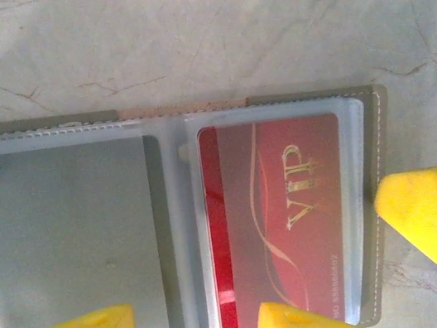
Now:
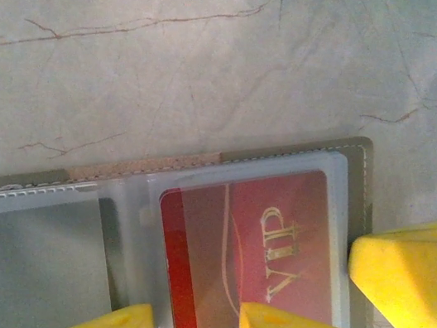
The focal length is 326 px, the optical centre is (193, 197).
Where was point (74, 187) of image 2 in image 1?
[121, 125]
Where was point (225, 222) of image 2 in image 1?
[254, 155]
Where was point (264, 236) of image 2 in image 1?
[285, 170]
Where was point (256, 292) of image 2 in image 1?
[278, 221]
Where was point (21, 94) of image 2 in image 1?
[81, 38]
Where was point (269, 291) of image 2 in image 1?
[289, 219]
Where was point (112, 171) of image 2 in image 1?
[156, 110]
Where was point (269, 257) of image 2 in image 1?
[289, 189]
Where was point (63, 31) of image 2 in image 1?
out of view
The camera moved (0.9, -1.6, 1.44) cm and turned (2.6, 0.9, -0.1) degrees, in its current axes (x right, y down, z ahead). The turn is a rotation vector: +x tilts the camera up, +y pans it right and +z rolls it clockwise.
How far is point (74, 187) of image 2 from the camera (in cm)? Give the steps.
Match in image 1: (121, 125)
Lens distortion: small
Without the rotation = (121, 125) rotated by (-2.6, -0.9, 0.1) degrees = (116, 140)
Shift in y = 140 - 187 = -47 px
Pixels from centre = 140 - 197 = -57 px
Depth = (focal length * move down - pixels from centre * move ahead) / shift = (326 * (-1.6) - (-57) * 1.44) / (-47) = (-521.6 - (-82.08)) / (-47) = -439.52 / (-47) = 9.4 cm
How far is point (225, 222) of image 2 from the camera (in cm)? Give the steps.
Match in image 1: (254, 155)
Lens distortion: small
Without the rotation = (254, 155) rotated by (-2.6, -0.9, 0.1) degrees = (248, 170)
Shift in y = 170 - 222 = -52 px
Pixels from centre = 170 - 197 = -27 px
Depth = (focal length * move down - pixels from centre * move ahead) / shift = (326 * (-1.6) - (-27) * 1.44) / (-52) = (-521.6 - (-38.88)) / (-52) = -482.72 / (-52) = 9.3 cm
